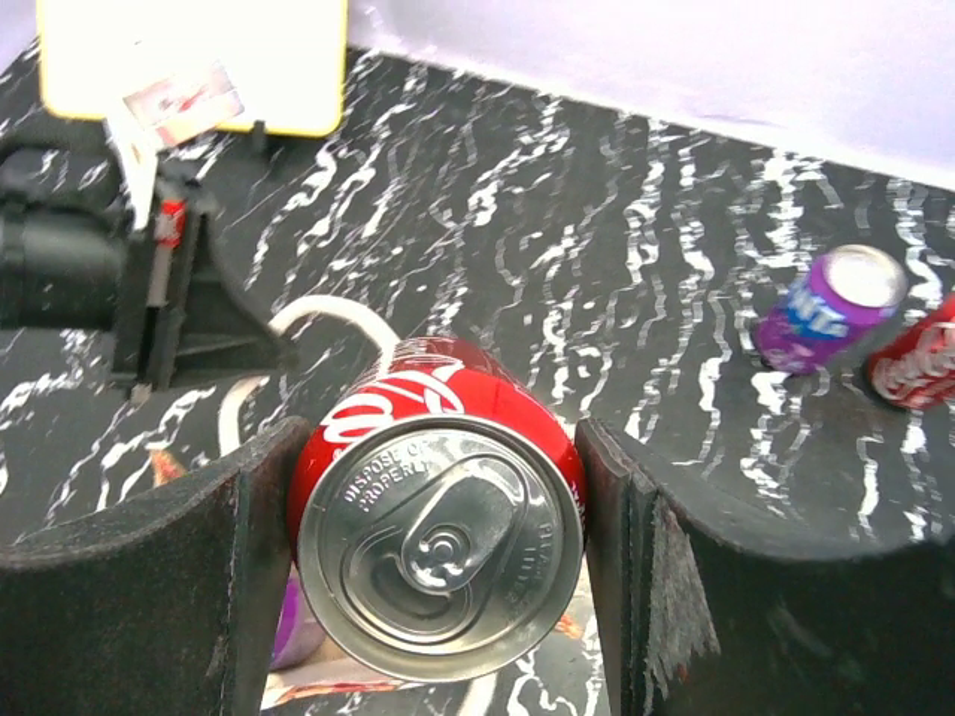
Distance between the purple beverage can @ (854, 287) and the red Coca-Cola can @ (436, 495) please
(in mm)
=> 431
Guess the length of the purple beverage can @ (854, 287). (in mm)
=> 123
Width of the purple beverage can @ (854, 287) greater than 30 mm? Write 1 for yes and 0 for no.
=> 1
